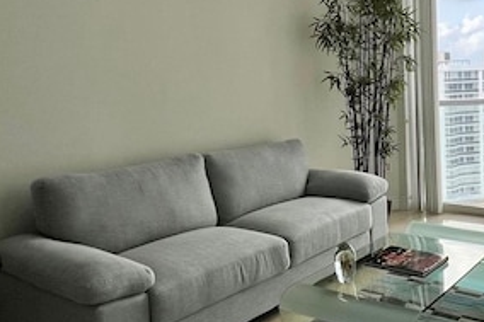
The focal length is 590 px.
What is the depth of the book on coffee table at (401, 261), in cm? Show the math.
Edge pixels: (369, 255), (440, 267)
Real size ≈ 34.8 cm
Size in pixels = √((440 - 369)² + (267 - 255)²) = 72 px
Depth = focal length · real size / size in pixels = 590 · 34.8 / 72 = 285.2 cm
